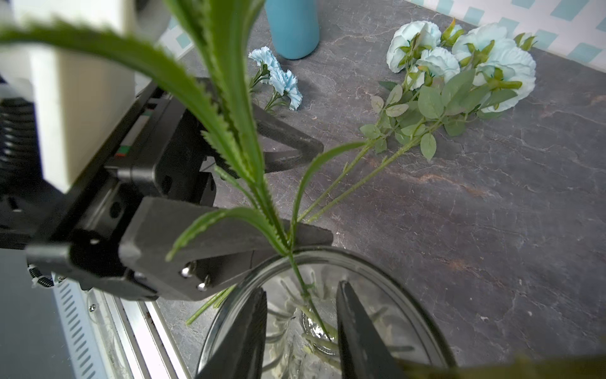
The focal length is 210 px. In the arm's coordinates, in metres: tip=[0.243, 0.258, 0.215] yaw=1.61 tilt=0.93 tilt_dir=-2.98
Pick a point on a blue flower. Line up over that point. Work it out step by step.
Blue flower: at (282, 79)
Going straight down, the gripper lands at: (325, 298)
Error right in the image ≈ -0.054 m
Error up in the image ≈ 0.315 m
Image right, in the arm's axes = (cos(yaw), sin(yaw)) = (cos(1.61), sin(1.61)) = (-0.039, 0.999)
Image up, in the arm's axes = (-sin(yaw), cos(yaw)) = (-0.999, -0.039)
Move = error right × image right + error up × image up = -0.054 × (-0.039, 0.999) + 0.315 × (-0.999, -0.039) = (-0.313, -0.066) m
New position = tip + move = (0.243, 0.258) + (-0.313, -0.066) = (-0.070, 0.192) m
Distance to move = √((-0.313)² + (-0.066)²) = 0.320 m
Lined up before the move (within 0.02 m)? 0.320 ≥ 0.02, so no
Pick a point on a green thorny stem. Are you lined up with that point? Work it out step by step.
Green thorny stem: at (415, 141)
Going straight down, the gripper lands at: (325, 298)
Error right in the image ≈ 0.138 m
Error up in the image ≈ 0.186 m
Image right, in the arm's axes = (cos(yaw), sin(yaw)) = (cos(1.61), sin(1.61)) = (-0.039, 0.999)
Image up, in the arm's axes = (-sin(yaw), cos(yaw)) = (-0.999, -0.039)
Move = error right × image right + error up × image up = 0.138 × (-0.039, 0.999) + 0.186 × (-0.999, -0.039) = (-0.191, 0.131) m
New position = tip + move = (0.243, 0.258) + (-0.191, 0.131) = (0.052, 0.389) m
Distance to move = √((-0.191)² + 0.131²) = 0.232 m
Lined up (within 0.02 m)? 0.232 ≥ 0.02, so no
